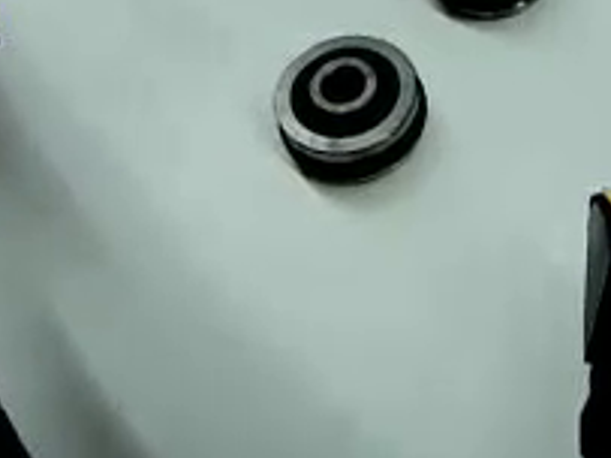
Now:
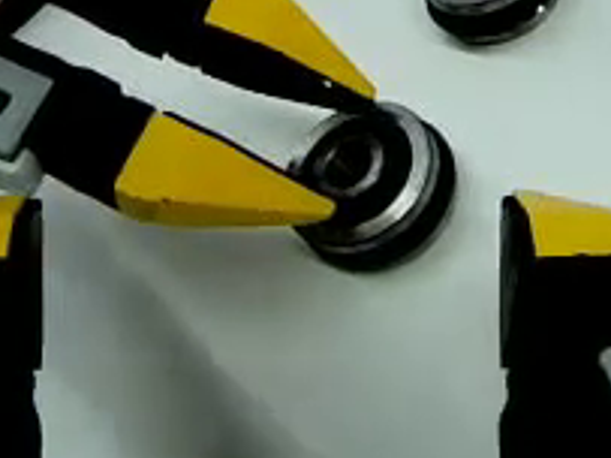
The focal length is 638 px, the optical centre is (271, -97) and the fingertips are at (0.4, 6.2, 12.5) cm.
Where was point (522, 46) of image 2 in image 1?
[502, 27]
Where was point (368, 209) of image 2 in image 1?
[352, 127]
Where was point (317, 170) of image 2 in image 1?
[312, 84]
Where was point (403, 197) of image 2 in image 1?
[385, 125]
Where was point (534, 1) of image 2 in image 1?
out of view
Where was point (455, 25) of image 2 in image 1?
out of view
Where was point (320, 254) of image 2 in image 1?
[292, 153]
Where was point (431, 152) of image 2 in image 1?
[414, 93]
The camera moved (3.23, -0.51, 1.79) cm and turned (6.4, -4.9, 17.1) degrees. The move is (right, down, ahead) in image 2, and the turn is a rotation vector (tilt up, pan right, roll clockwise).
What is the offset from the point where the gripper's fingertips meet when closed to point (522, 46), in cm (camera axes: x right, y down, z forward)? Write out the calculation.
In image 1: (502, 27)
Lens distortion: large, but it mostly cancels out here
Corrected for the turn = (502, 27) rotated by (-6.4, 4.9, -17.1) degrees = (611, 21)
Disparity in x = 611 - 522 = 89 px
Pixels from centre = 611 - 271 = 340 px
Depth = (focal length × move right - pixels from centre × move ahead) / disparity = (638 × 3.23 - 340 × 1.79) / 89 = (2060.74 - 608.6) / 89 = 1452.14 / 89 = 16.3 cm
Right of the camera ≈ 6.9 cm
Down from the camera ≈ 3.9 cm
From the fingertips = (right, down, depth) - fingertips = (6.9, 3.9, 16.3) - (0.4, 6.2, 12.5) = (6.5, -2.3, 3.8) cm
Between the fingers? no
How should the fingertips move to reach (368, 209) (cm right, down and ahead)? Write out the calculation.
In image 1: (352, 127)
Lens distortion: large, but it mostly cancels out here
Corrected for the turn = (352, 127) rotated by (-6.4, 4.9, -17.1) degrees = (490, 170)
Disparity in x = 490 - 368 = 122 px
Pixels from centre = 490 - 271 = 219 px
Depth = (focal length × move right - pixels from centre × move ahead) / disparity = (638 × 3.23 - 219 × 1.79) / 122 = (2060.74 - 392.01) / 122 = 1668.73 / 122 = 13.7 cm
Right of the camera ≈ 2.3 cm
Down from the camera ≈ 7.2 cm
From the fingertips = (right, down, depth) - fingertips = (2.3, 7.2, 13.7) - (0.4, 6.2, 12.5) = (1.9, 1.0, 1.2) cm
Between the fingers? maybe
